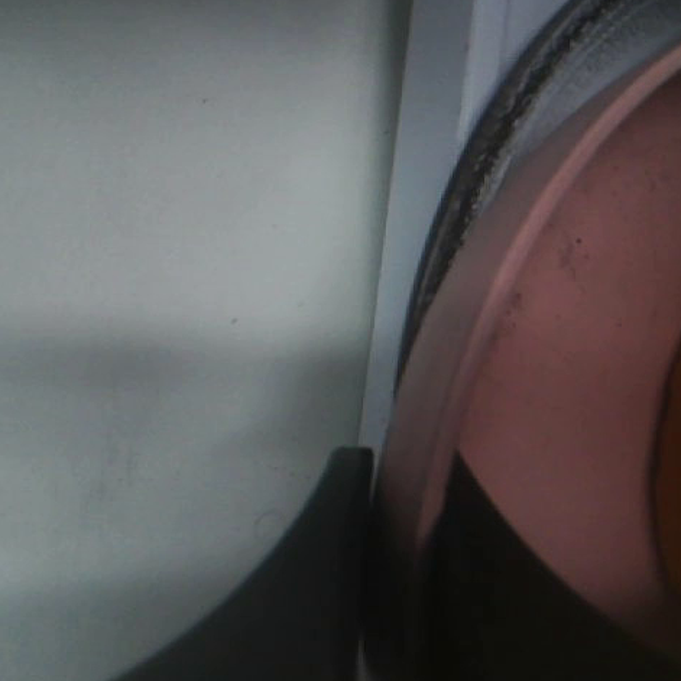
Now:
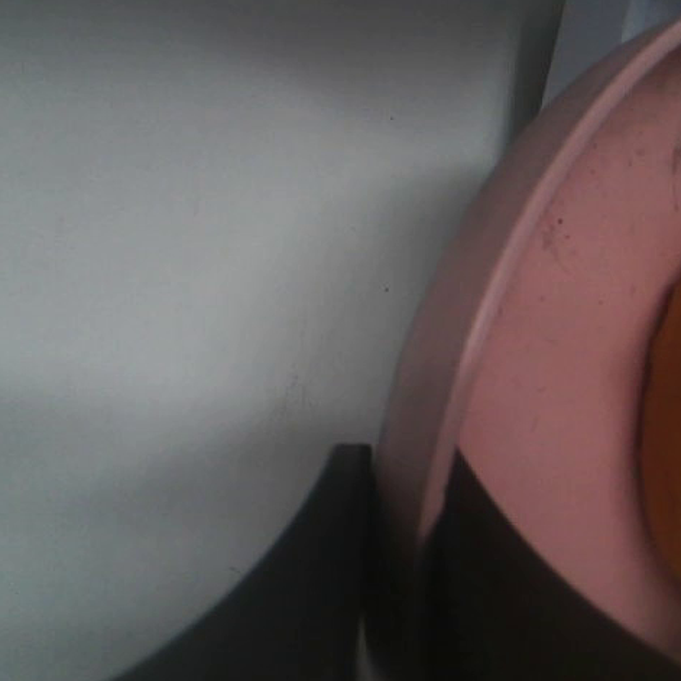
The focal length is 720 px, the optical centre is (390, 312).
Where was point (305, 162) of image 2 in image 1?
[95, 213]
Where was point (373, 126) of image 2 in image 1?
[192, 151]
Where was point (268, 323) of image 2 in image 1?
[68, 425]
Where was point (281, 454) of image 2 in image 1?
[111, 581]
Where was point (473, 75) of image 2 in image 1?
[335, 63]
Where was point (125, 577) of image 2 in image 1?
out of view
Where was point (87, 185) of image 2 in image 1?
out of view
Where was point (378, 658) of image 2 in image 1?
on the gripper
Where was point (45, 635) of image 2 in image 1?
out of view
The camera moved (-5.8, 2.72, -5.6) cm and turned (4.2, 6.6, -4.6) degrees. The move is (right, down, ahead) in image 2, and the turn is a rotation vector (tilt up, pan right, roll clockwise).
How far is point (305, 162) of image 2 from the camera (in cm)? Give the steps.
Same point in image 1: (95, 213)
Lens distortion: small
Without the rotation = (95, 213) rotated by (-4.2, -6.6, 4.6) degrees = (4, 235)
Disparity in x = 4 − 305 = -301 px
Pixels from centre = 4 − 390 = -386 px
Depth = (focal length × move right − pixels from centre × move ahead) ÷ disparity = (720 × (-5.8) − (-386) × (-5.6)) ÷ (-301) = (-4176 − 2161.6) ÷ (-301) = -6337.6 ÷ (-301) = 21.1 cm
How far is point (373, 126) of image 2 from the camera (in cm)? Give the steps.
Same point in image 1: (192, 151)
Lens distortion: small
Without the rotation = (192, 151) rotated by (-4.2, -6.6, 4.6) degrees = (115, 182)
Disparity in x = 115 − 373 = -258 px
Pixels from centre = 115 − 390 = -275 px
Depth = (focal length × move right − pixels from centre × move ahead) ÷ disparity = (720 × (-5.8) − (-275) × (-5.6)) ÷ (-258) = (-4176 − 1540) ÷ (-258) = -5716 ÷ (-258) = 22.2 cm
